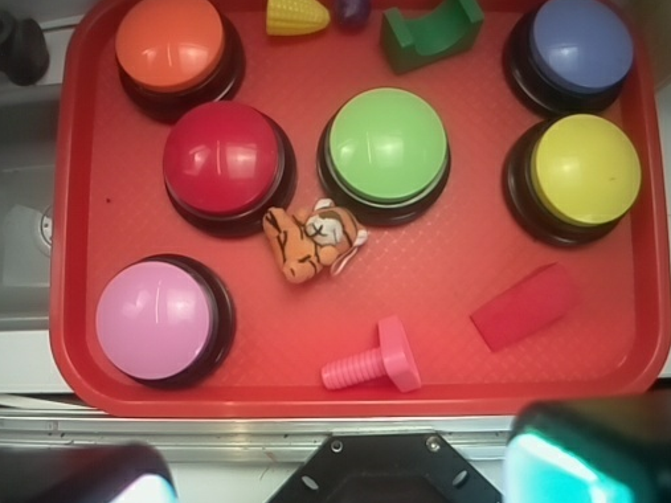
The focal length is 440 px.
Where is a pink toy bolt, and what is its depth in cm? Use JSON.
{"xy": [375, 362], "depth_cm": 26.1}
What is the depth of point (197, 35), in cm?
25.9
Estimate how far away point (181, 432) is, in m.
0.282
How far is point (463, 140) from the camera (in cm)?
29.5
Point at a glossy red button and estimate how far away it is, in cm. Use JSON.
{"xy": [223, 158], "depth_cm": 25.4}
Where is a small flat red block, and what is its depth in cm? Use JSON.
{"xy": [523, 306], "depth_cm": 27.9}
